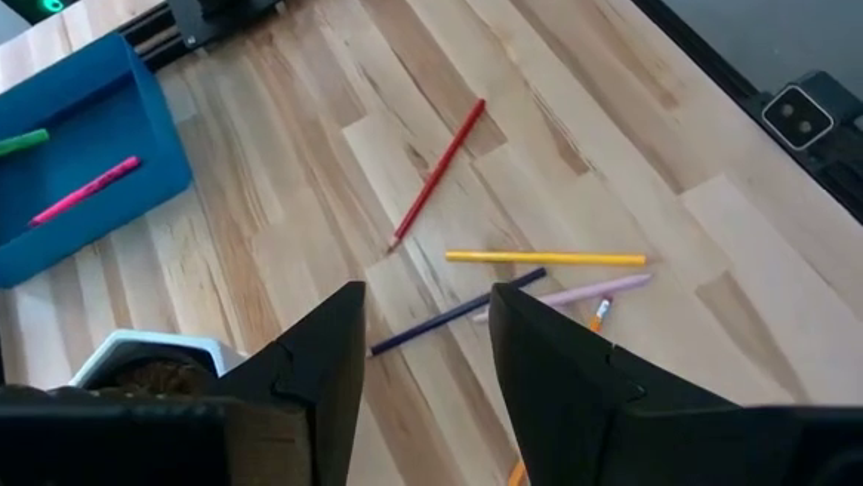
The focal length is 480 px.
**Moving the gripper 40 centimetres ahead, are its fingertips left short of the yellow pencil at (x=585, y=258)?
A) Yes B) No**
B) No

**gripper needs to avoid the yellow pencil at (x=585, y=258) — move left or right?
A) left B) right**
A) left

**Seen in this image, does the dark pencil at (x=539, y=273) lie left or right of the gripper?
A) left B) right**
B) right

